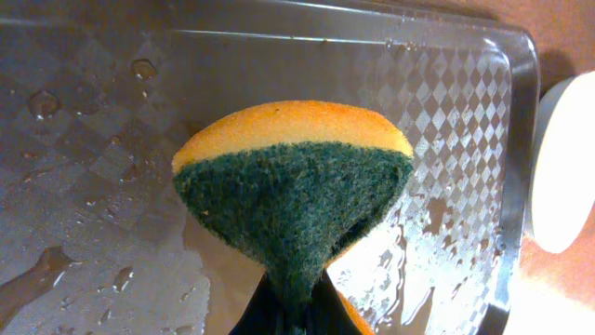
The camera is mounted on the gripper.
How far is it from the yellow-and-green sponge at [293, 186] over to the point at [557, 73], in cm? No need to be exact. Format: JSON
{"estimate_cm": 38}
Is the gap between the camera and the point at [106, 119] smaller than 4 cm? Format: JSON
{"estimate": false}
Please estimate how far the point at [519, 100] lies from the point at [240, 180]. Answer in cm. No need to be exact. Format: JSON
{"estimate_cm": 30}
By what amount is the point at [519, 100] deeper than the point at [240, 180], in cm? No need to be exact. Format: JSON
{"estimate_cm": 20}
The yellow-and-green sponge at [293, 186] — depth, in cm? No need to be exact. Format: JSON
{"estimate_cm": 7}
